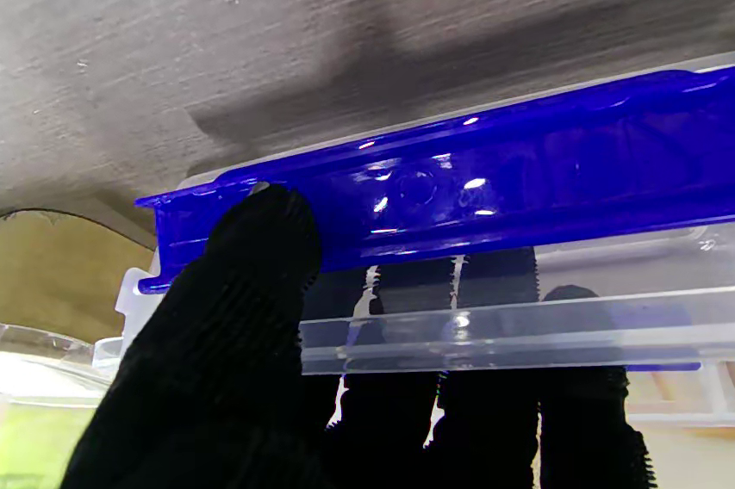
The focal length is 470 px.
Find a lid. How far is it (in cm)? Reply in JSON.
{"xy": [672, 148], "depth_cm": 7.8}
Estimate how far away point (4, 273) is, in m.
0.165
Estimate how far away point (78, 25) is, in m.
0.101
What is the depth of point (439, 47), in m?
0.100
